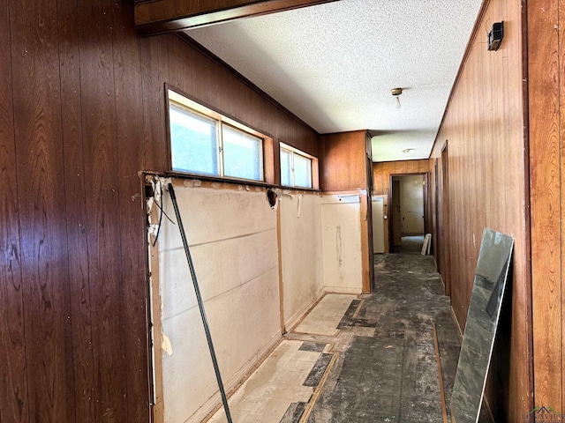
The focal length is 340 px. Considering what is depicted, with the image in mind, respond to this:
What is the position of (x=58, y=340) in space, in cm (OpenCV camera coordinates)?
(-86, 50, 129)

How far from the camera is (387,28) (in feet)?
6.91

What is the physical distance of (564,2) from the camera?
1.19 m

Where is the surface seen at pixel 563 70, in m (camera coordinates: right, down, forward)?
(1.02, -0.52, 1.22)

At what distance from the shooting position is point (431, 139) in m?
5.98

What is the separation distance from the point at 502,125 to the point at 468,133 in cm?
106

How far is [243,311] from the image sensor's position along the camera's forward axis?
2764 mm

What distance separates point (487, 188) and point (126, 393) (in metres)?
2.23

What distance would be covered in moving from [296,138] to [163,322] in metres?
2.97

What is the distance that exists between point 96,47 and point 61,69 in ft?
0.80

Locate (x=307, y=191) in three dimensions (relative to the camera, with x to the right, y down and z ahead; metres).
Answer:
(0.35, -0.28, 4.68)

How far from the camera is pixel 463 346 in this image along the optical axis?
6.68 feet

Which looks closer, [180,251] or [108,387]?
[108,387]

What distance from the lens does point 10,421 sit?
1.11 meters

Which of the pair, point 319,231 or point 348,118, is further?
point 319,231

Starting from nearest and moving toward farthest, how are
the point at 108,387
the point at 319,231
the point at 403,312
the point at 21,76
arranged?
the point at 21,76 < the point at 108,387 < the point at 403,312 < the point at 319,231

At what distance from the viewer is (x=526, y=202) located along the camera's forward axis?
4.40ft

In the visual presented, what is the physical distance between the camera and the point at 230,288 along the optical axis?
258 cm

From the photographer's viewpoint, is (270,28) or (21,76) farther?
(270,28)

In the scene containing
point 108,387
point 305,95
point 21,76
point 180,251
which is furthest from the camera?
point 305,95

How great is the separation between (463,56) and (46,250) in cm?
292

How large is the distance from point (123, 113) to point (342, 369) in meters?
2.47

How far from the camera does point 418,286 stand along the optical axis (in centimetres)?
531
